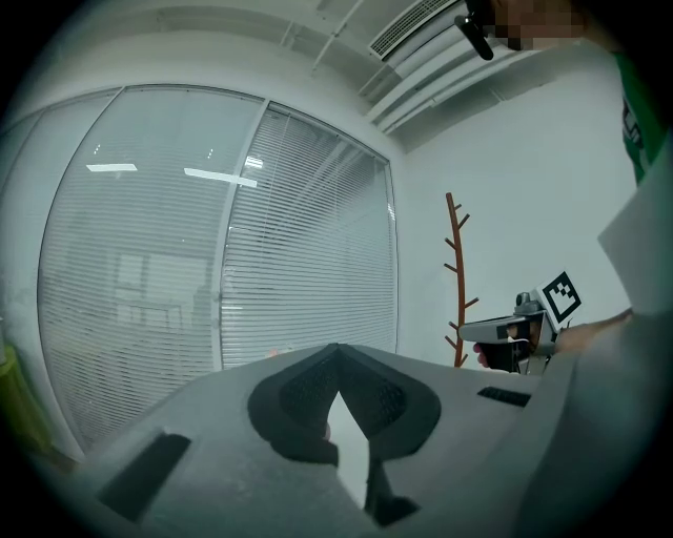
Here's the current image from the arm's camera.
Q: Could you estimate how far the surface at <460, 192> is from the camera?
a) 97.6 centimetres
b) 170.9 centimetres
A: a
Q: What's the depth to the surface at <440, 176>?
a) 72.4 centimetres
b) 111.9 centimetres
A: b
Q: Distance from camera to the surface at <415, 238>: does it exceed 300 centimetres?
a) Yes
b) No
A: b
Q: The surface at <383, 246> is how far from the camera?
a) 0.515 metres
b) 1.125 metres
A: b
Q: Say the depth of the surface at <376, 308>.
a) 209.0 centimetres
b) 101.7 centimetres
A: b
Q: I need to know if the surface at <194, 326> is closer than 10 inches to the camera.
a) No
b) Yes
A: a
